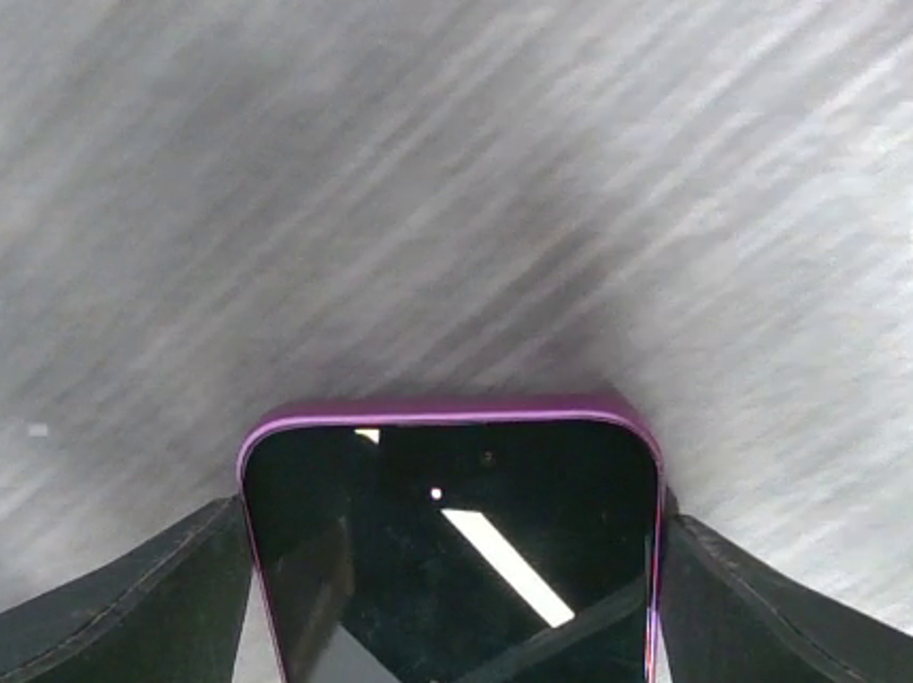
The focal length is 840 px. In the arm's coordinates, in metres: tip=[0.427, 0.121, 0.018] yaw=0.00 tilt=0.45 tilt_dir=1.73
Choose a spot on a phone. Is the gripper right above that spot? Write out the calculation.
Phone: pixel (456, 554)
Going straight down, the gripper lands at: (451, 535)
Gap right in the image ≈ 0.001 m
Gap up in the image ≈ -0.002 m
Image right, in the arm's axes = (cos(yaw), sin(yaw)) = (cos(0.00), sin(0.00)) = (1.000, 0.000)
Image up, in the arm's axes = (-sin(yaw), cos(yaw)) = (0.000, 1.000)
Move = gap right * image right + gap up * image up = 0.001 * (1.000, 0.000) + (-0.002) * (0.000, 1.000) = (0.001, -0.002) m
Goal = tip + move = (0.427, 0.121) + (0.001, -0.002) = (0.428, 0.119) m
Distance to move = sqrt(0.001^2 + (-0.002)^2) = 0.002 m
Lined up (within 0.02 m)? 0.002 < 0.02, so yes
